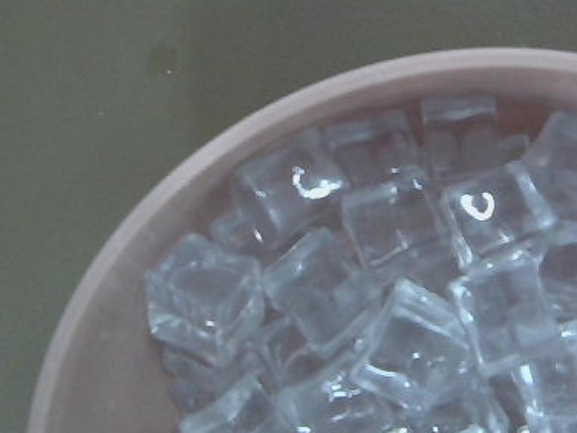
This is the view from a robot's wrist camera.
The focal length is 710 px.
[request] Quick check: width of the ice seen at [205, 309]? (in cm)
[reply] approximately 3.1 centimeters
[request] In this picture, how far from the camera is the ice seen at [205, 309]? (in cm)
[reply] approximately 17.9 centimeters
